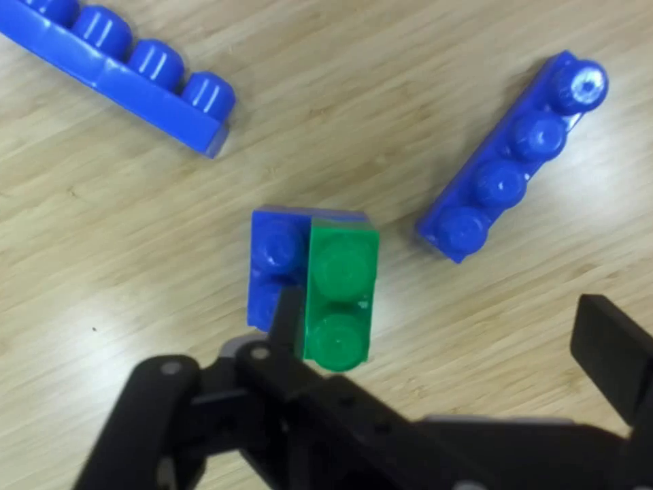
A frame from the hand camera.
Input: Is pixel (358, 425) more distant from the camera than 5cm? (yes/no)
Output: yes
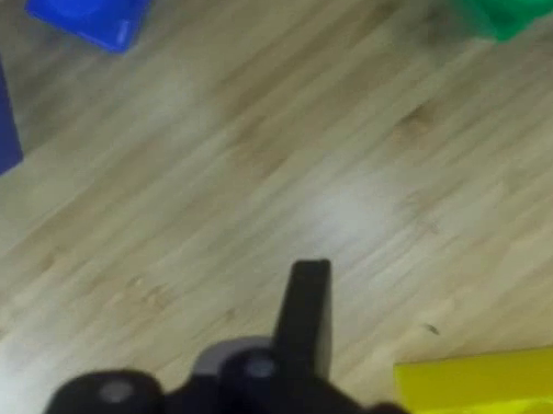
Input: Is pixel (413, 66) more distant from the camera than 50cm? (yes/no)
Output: no
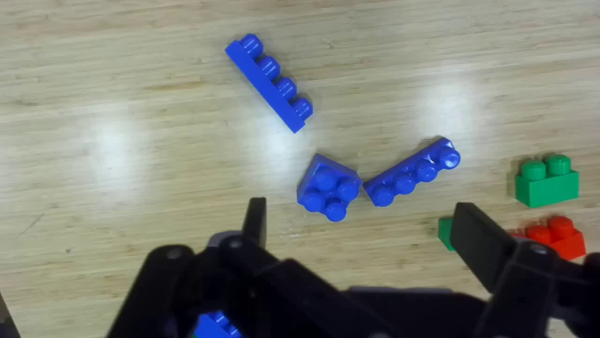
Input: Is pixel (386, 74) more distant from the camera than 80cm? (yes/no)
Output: no
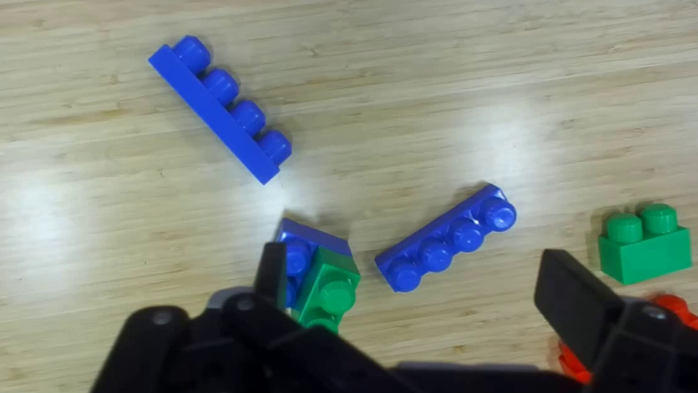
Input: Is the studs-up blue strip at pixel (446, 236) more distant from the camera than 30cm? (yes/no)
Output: yes
